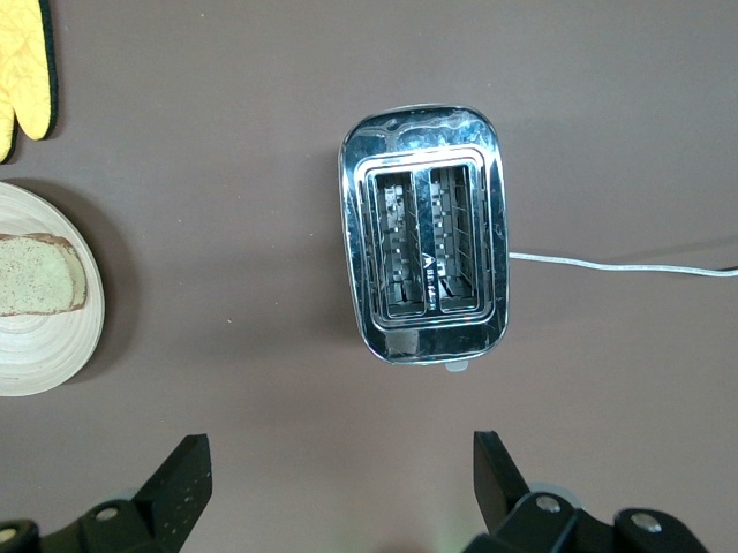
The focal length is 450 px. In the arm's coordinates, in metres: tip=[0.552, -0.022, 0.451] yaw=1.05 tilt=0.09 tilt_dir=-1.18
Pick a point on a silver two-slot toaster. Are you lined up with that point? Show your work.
Silver two-slot toaster: at (419, 166)
Where the gripper would land: (374, 285)
Gap right in the image ≈ 0.042 m
Gap up in the image ≈ 0.113 m
Image right, in the arm's axes = (cos(yaw), sin(yaw)) = (cos(1.05), sin(1.05)) = (0.498, 0.867)
Image up, in the arm's axes = (-sin(yaw), cos(yaw)) = (-0.867, 0.498)
Move = gap right · image right + gap up · image up = 0.042 · (0.498, 0.867) + 0.113 · (-0.867, 0.498) = (-0.077, 0.093) m
Target = tip + move = (0.552, -0.022) + (-0.077, 0.093) = (0.475, 0.071) m
Length of the move = √((-0.077)² + 0.093²) = 0.121 m
Lined up (within 0.02 m)? 0.121 ≥ 0.02, so no
